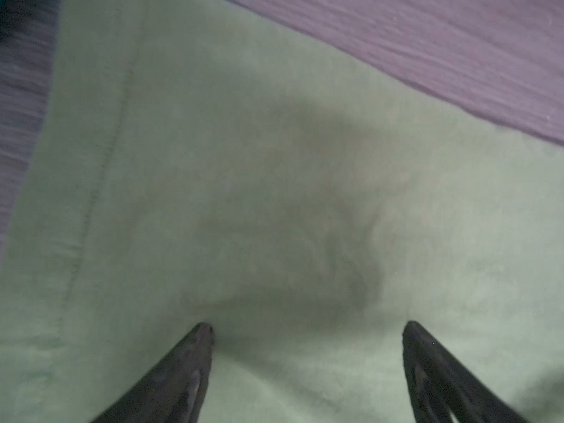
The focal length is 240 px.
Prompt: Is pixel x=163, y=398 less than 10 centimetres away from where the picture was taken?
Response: yes

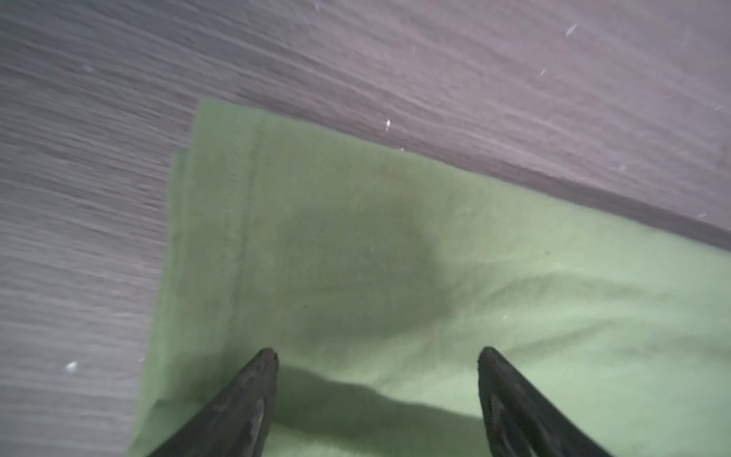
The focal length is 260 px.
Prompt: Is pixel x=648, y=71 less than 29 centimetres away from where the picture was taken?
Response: yes

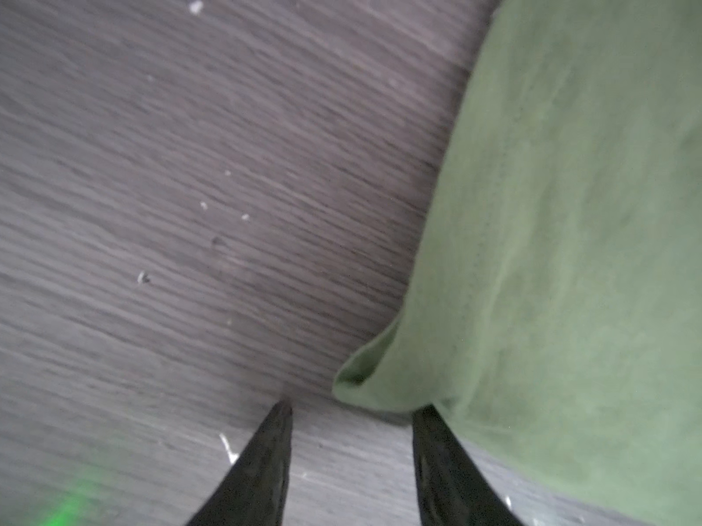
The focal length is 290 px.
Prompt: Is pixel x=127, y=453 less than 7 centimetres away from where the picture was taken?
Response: no

